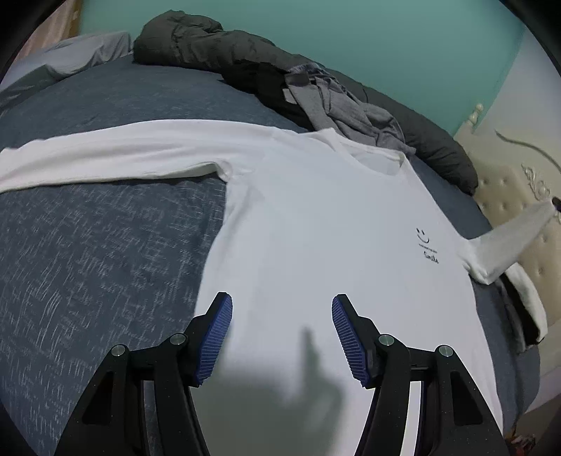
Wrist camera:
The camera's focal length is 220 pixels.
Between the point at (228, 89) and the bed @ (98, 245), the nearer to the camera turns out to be the bed @ (98, 245).
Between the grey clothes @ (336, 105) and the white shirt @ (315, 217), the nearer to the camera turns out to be the white shirt.
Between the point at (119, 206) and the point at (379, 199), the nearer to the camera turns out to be the point at (119, 206).
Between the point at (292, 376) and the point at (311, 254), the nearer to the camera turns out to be the point at (292, 376).
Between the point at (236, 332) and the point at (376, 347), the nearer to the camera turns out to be the point at (376, 347).
